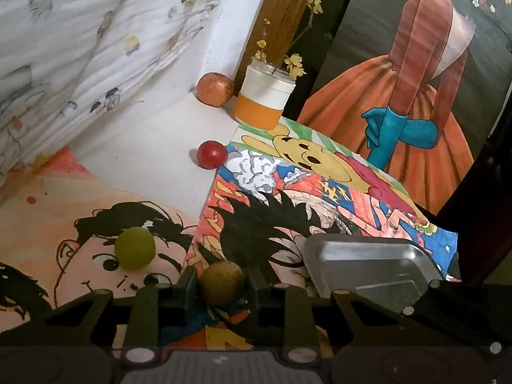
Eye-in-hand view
**Question:** How much is the width of the red cherry-like fruit @ 213,155? Reply in plain English.
**Answer:** The physical width of the red cherry-like fruit @ 213,155 comes out to 33 millimeters.

**Question:** Which is nearer in depth, the red cherry-like fruit @ 213,155 or the small round brown fruit @ 215,89? Reply in plain English.
**Answer:** Between the red cherry-like fruit @ 213,155 and the small round brown fruit @ 215,89, the lens is nearest to the red cherry-like fruit.

